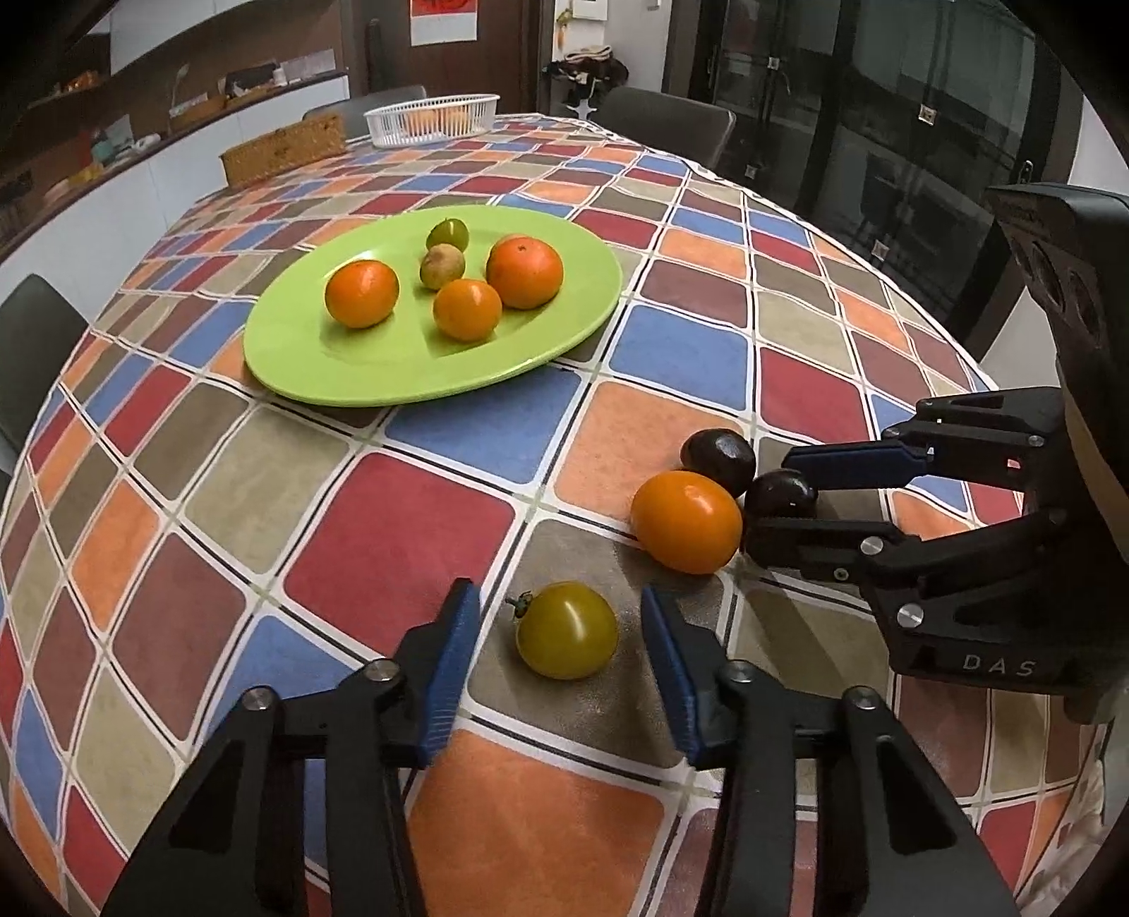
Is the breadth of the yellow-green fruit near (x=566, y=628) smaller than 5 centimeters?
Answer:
yes
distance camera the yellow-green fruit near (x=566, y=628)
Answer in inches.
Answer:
4.2 inches
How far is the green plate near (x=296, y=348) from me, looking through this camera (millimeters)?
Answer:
186 millimeters
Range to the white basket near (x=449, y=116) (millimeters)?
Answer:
534 millimeters
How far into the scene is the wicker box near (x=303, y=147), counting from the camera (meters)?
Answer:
0.531 meters
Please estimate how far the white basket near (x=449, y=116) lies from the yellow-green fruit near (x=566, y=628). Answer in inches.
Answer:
32.0 inches
